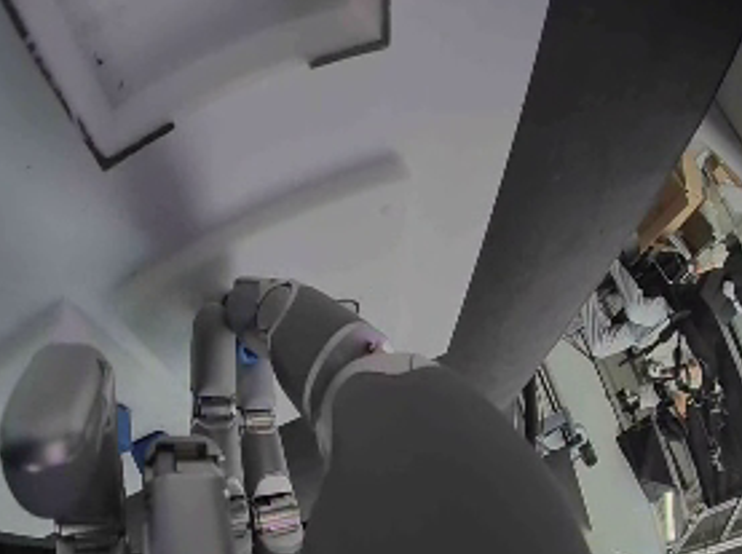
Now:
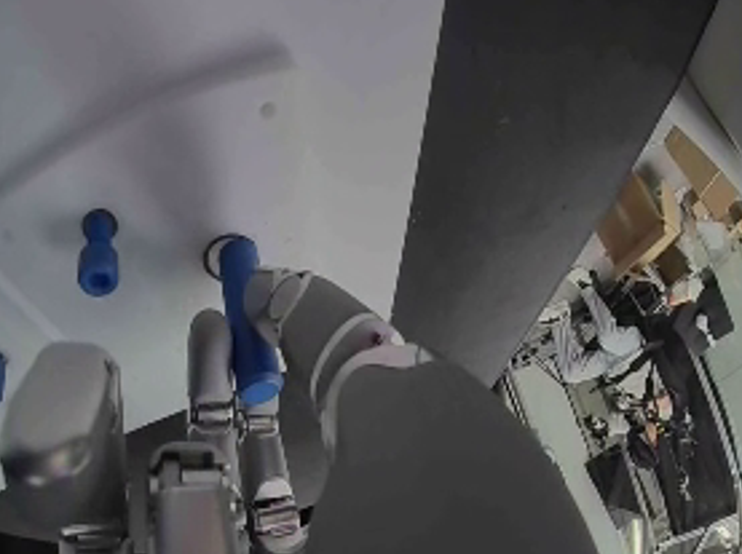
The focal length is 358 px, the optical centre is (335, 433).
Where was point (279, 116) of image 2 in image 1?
[391, 209]
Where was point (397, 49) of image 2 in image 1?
[482, 145]
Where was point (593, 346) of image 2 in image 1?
[620, 319]
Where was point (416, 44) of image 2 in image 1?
[497, 138]
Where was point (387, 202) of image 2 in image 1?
[460, 255]
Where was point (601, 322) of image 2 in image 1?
[628, 294]
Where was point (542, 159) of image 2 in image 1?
[584, 200]
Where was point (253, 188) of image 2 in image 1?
[362, 262]
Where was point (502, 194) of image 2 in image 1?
[550, 231]
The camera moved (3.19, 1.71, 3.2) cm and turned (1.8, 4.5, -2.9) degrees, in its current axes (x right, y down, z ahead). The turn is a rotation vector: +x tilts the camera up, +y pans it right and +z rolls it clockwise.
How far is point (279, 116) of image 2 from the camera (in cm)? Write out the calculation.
Same point in image 1: (391, 209)
Lens distortion: too large to triangulate
Depth by eye ≈ 9.5 cm
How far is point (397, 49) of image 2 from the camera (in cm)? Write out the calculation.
Same point in image 1: (482, 145)
Lens distortion: too large to triangulate
Depth by eye ≈ 9.0 cm
